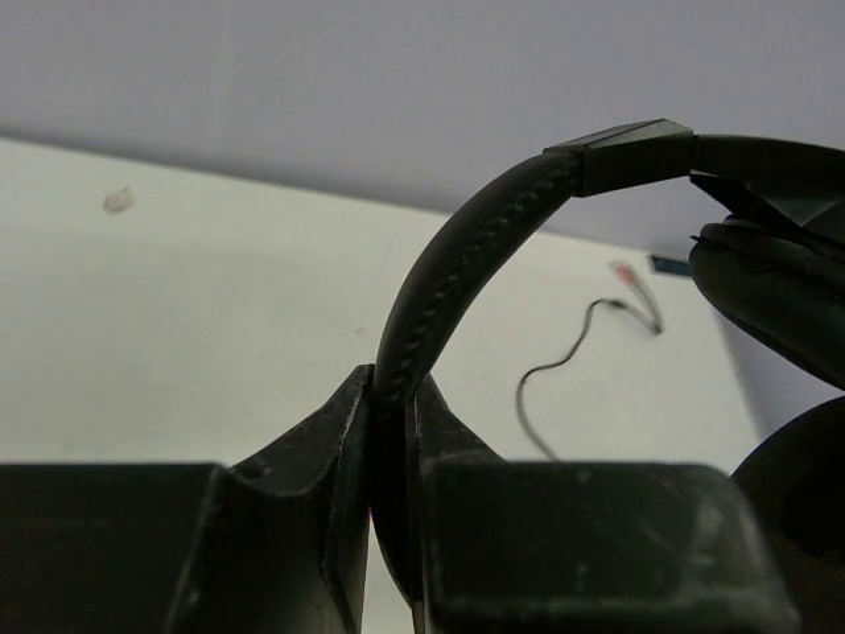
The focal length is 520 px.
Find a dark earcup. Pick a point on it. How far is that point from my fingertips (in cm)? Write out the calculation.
Where the fingertips would meet: pixel (393, 380), depth ≈ 14.9 cm
Dark earcup: pixel (775, 287), depth ≈ 11.7 cm
Ahead = object depth - fingertip depth = 11.7 - 14.9 = -3.2 cm
Right of the fingertips ≈ 8.8 cm
Down from the fingertips ≈ -2.5 cm
Straight-line distance = √(ahead² + right² + down²) = √((-3.2)² + 8.8² + (-2.5)²) = 9.7 cm
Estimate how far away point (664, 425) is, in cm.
67.0
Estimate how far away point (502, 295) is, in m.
0.648
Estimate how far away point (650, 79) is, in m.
0.505
